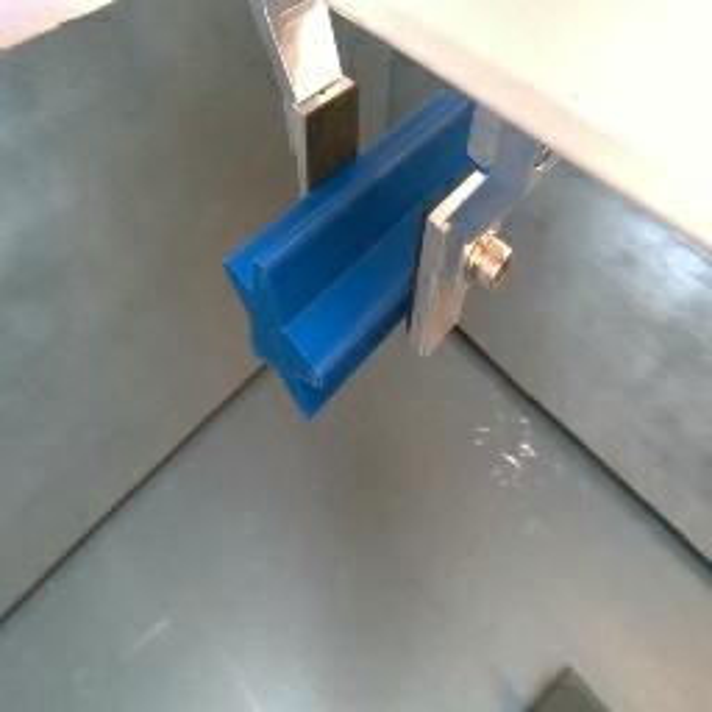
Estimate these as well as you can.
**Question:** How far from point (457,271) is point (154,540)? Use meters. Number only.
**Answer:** 0.261

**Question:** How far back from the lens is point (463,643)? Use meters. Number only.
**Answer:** 0.268

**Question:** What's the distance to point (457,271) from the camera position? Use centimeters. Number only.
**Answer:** 11.8

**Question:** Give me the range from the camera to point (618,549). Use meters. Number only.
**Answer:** 0.294

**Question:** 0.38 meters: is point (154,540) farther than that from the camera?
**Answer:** no

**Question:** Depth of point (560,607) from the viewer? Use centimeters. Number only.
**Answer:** 27.8

